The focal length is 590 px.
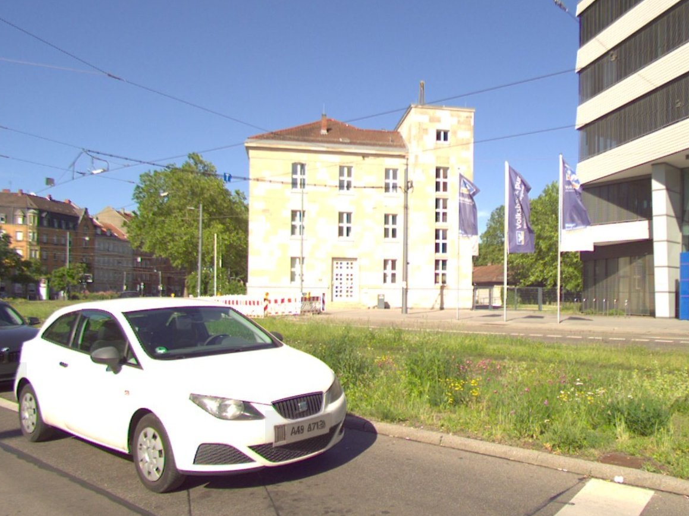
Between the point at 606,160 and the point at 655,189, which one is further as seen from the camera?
the point at 606,160

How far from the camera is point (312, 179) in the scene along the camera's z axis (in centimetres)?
4642

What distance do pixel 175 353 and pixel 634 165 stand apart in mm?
31684

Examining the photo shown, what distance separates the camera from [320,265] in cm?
4603

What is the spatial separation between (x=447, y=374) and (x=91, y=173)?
18.7m

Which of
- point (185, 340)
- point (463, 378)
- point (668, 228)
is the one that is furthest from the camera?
point (668, 228)

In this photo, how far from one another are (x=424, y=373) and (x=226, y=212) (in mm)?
71757

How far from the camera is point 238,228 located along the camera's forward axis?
75624 millimetres

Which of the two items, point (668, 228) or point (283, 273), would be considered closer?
point (668, 228)

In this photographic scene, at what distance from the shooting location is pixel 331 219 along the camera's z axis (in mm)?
46320

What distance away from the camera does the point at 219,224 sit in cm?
7186

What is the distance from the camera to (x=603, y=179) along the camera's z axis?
35.1m

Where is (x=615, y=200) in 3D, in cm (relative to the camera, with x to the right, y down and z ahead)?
(1675, -349, 3535)

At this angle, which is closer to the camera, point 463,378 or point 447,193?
point 463,378

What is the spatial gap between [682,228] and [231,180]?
2457 centimetres

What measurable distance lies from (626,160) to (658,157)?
287cm

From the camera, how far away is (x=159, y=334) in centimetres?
711

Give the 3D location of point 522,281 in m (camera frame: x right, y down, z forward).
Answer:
(22.36, 2.84, 72.48)

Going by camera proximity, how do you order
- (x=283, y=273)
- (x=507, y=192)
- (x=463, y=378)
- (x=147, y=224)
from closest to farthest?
(x=463, y=378)
(x=507, y=192)
(x=283, y=273)
(x=147, y=224)

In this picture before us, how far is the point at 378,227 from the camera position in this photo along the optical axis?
4668cm

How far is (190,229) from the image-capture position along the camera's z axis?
233 ft

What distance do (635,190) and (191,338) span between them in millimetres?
34022

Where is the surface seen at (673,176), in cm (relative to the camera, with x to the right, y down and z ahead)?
(1805, -439, 3112)
